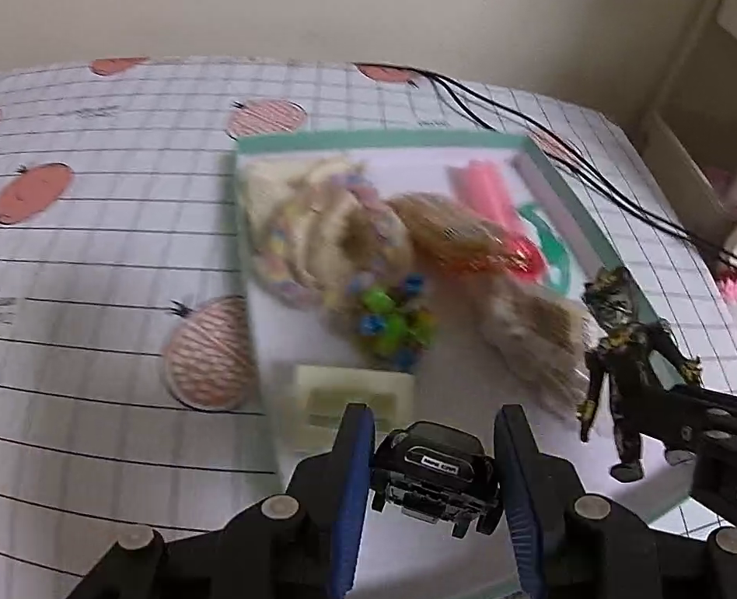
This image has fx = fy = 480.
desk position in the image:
(43, 385)
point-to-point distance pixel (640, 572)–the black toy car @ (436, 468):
5.7cm
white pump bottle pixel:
not found
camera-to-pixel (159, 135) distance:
34.4cm
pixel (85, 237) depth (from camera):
27.3cm
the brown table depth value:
not in view
